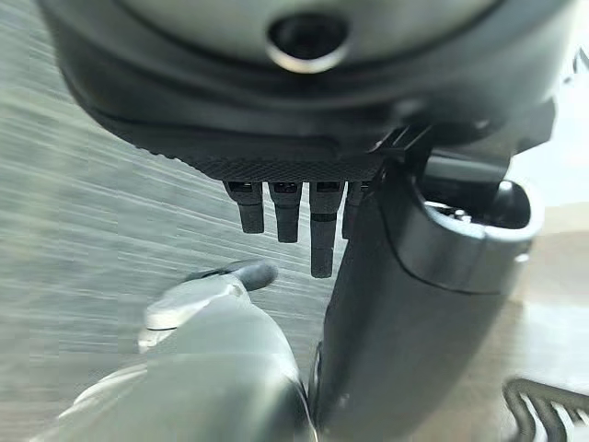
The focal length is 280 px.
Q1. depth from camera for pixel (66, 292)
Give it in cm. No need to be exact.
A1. 49 centimetres

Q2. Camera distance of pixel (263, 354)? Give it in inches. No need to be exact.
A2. 6 inches

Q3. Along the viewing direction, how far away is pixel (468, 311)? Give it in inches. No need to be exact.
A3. 3 inches

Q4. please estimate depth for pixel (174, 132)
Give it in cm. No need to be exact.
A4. 6 centimetres

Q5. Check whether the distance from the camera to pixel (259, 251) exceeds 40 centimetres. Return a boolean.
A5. true

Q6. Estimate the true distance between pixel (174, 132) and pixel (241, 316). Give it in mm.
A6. 145 millimetres

